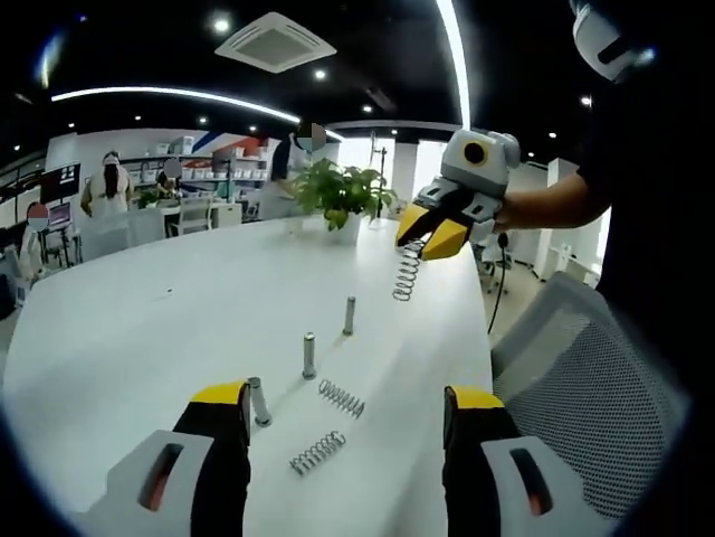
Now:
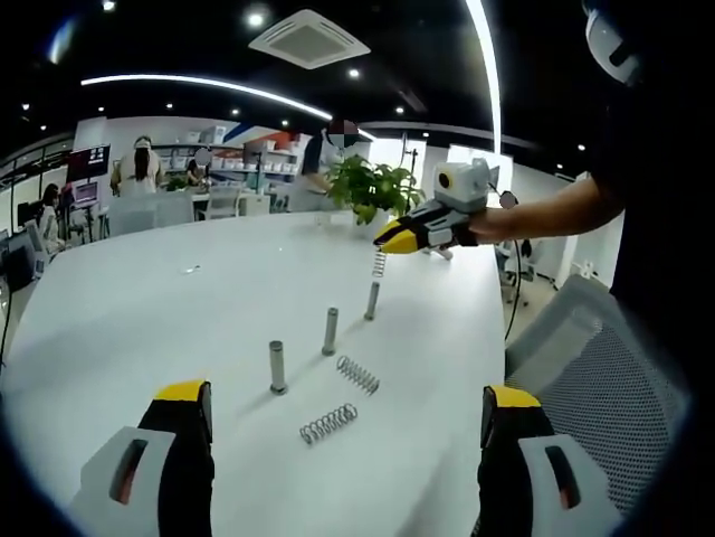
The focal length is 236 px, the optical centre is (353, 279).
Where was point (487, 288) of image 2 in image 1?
[465, 289]
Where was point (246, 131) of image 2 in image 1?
[214, 139]
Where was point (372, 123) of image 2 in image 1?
[340, 124]
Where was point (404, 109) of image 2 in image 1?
[372, 107]
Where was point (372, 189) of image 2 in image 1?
[342, 193]
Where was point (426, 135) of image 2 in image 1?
[394, 133]
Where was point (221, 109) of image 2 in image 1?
[189, 118]
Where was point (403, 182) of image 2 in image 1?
[373, 184]
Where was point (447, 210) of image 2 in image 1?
moved
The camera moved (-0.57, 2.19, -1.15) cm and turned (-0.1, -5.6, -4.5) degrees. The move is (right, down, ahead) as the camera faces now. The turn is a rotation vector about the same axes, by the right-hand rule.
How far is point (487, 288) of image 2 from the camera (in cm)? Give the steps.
Same point in image 1: (465, 289)
Lens distortion: too large to triangulate
Estimated depth ≈ 57.1 cm
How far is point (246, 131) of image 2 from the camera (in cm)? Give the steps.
Same point in image 1: (214, 139)
Lens distortion: too large to triangulate
Estimated depth ≈ 429.8 cm
